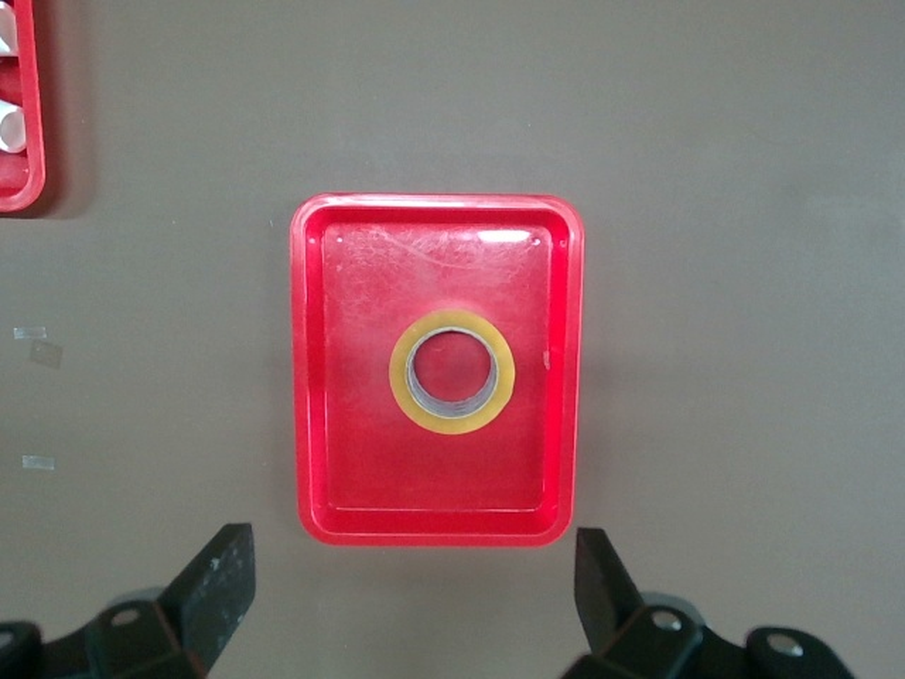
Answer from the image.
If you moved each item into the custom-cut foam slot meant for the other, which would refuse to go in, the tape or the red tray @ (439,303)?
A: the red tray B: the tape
A

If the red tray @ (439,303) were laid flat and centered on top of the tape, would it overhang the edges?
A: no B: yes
B

